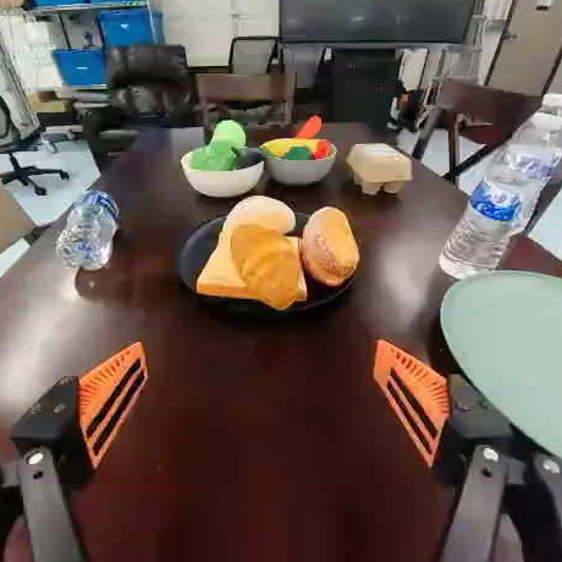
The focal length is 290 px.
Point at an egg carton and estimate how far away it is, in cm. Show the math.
Pixel: (379, 166)
Edges: (350, 169), (411, 169)
Size in pixels = 411 - 350 = 61 px
Real size ≈ 11.6 cm
Distance from the camera = focal length × real size / size in pixels = 290 × 11.6 / 61 = 55.1 cm
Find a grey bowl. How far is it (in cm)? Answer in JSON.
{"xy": [299, 169], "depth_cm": 57.8}
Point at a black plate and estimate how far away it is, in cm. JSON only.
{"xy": [197, 296], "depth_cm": 35.0}
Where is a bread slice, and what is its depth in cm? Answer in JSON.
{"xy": [220, 273], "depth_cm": 32.7}
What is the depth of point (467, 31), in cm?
277.8
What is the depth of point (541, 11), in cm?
321.2
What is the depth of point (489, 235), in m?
0.34
